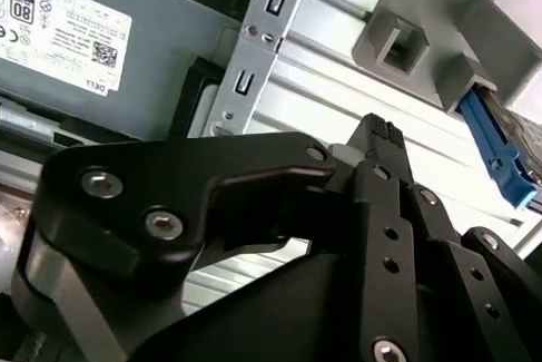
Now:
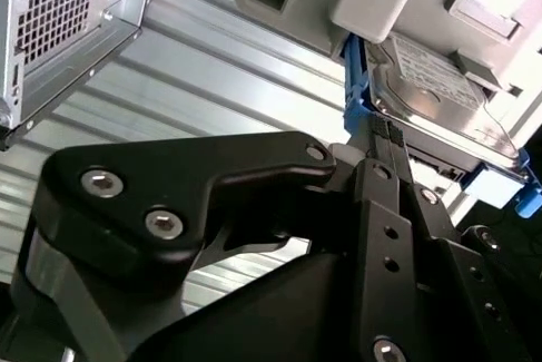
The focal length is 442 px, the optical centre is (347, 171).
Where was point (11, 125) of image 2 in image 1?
hidden
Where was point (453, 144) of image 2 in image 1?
out of view
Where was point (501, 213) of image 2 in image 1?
hidden
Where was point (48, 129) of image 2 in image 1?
hidden
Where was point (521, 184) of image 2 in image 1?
out of view
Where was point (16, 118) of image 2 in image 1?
hidden
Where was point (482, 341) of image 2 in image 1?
on the gripper
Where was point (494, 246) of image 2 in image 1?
on the gripper
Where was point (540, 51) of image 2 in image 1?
out of view
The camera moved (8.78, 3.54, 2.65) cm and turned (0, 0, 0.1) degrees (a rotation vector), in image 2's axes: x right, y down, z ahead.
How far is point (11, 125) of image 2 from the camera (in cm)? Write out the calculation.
Same point in image 1: hidden, so can't triangulate
Depth by eye ≈ 20.2 cm
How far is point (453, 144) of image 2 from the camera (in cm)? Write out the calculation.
Same point in image 1: out of view, so can't triangulate
Depth by eye ≈ 22.8 cm
